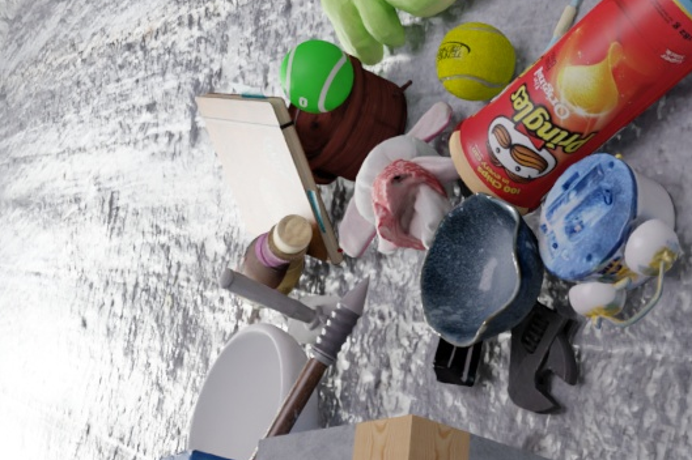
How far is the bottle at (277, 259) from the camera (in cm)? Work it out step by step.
Edge pixels: (294, 214), (263, 285)
Real size: about 7.3 cm
Size in pixels = sqrt((294 - 263)^2 + (285 - 214)^2) = 77 px
Focal length: about 1200 px
Distance = focal length * real size / size in pixels = 1200 * 7.3 / 77 = 113.8 cm
